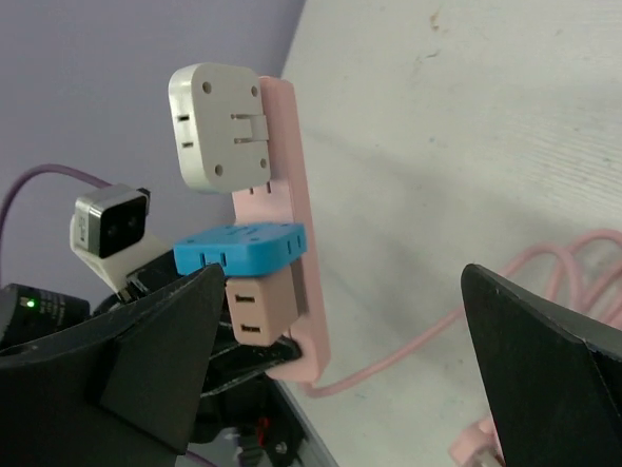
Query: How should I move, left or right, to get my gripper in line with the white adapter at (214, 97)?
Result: Left.
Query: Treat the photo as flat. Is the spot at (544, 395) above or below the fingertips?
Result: Below.
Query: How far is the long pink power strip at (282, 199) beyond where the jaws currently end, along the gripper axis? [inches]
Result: About 3.5 in.
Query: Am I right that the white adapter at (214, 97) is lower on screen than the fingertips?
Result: No.
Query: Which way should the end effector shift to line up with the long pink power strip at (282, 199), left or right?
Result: Left.
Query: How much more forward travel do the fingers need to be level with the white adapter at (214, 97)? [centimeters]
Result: About 9.8 cm.
